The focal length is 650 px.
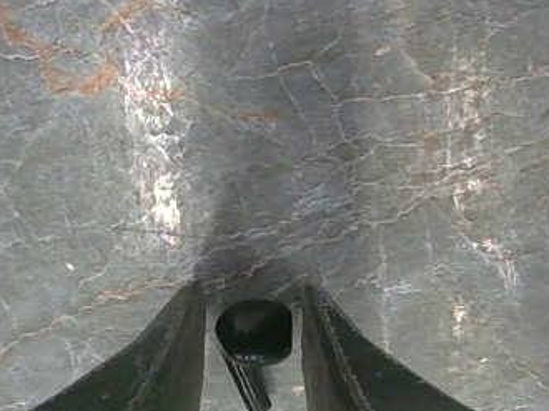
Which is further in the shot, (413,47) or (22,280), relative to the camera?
(22,280)

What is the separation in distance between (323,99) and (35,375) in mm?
101

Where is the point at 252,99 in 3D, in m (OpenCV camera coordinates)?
(-0.005, -0.023, 0.139)

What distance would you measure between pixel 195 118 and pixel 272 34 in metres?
0.02

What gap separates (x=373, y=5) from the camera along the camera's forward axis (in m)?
0.13

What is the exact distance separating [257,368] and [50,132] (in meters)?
0.07

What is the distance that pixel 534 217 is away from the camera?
0.14 meters

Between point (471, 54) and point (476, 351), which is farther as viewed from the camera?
point (476, 351)

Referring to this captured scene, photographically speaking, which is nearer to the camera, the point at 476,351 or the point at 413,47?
the point at 413,47

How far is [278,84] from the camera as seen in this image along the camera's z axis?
0.450 ft

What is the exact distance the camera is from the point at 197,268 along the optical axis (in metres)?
0.15

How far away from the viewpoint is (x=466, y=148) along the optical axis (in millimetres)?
139

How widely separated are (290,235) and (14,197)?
65 mm

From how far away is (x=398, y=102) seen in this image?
137mm

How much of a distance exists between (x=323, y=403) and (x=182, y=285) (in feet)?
0.21

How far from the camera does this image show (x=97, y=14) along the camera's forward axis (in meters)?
0.14

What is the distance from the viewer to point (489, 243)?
14.5 cm

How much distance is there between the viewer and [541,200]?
14.1 centimetres

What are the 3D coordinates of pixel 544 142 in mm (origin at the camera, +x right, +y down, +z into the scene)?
(57, -13, 137)

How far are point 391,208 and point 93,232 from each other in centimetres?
6.8

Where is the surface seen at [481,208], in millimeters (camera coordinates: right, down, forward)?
(45, 1, 143)
